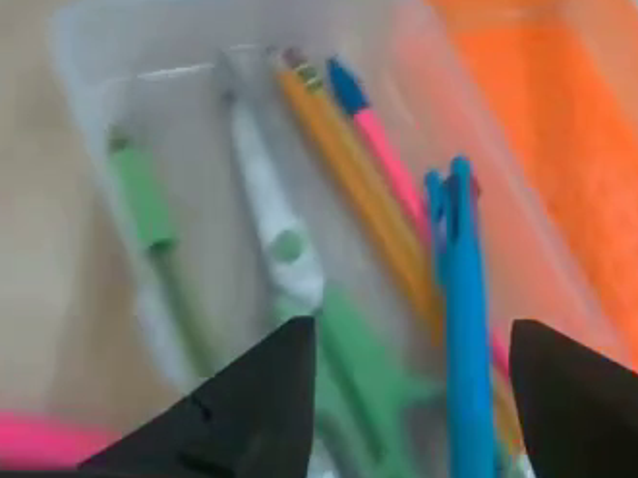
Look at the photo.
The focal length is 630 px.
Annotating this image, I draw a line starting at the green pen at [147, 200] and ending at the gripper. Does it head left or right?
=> right
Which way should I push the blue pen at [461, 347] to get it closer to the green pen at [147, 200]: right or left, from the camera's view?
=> left
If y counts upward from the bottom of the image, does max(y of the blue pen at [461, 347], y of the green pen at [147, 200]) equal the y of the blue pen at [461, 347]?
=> no
